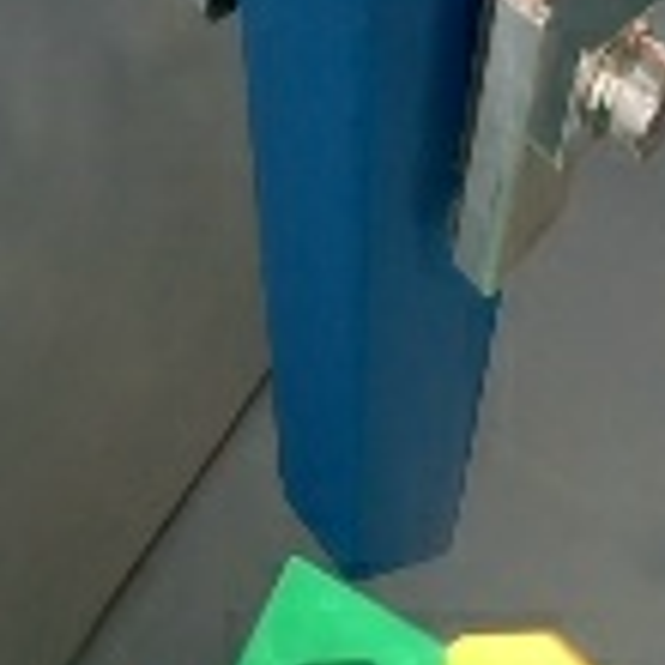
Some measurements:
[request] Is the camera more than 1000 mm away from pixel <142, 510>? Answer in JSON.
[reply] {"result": false}
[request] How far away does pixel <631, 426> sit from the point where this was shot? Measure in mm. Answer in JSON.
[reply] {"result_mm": 473}
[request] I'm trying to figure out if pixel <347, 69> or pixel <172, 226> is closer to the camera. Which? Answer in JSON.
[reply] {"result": "pixel <347, 69>"}
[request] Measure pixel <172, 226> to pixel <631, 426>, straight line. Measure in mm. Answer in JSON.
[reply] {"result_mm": 236}
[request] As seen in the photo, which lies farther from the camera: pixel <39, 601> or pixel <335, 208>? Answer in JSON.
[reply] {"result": "pixel <39, 601>"}
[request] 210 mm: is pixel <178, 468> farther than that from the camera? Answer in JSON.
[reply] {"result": true}
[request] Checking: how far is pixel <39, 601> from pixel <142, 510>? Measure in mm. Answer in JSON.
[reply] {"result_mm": 55}
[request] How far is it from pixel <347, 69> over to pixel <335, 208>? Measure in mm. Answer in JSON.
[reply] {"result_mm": 24}
